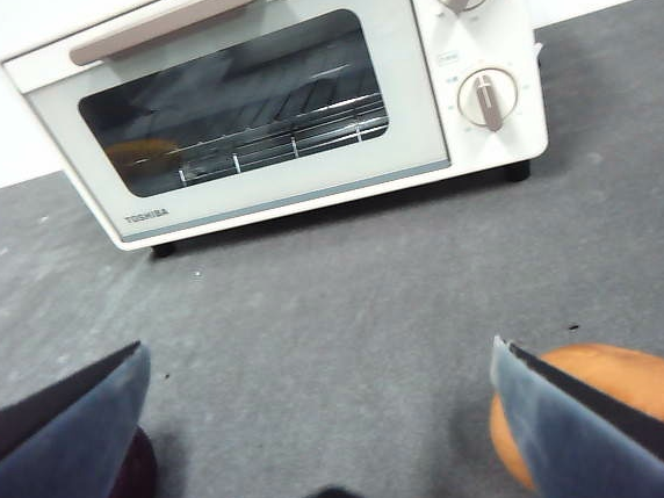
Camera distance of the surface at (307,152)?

38.7 cm

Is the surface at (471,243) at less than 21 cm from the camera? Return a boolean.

false

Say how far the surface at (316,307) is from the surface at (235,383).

7.3 cm

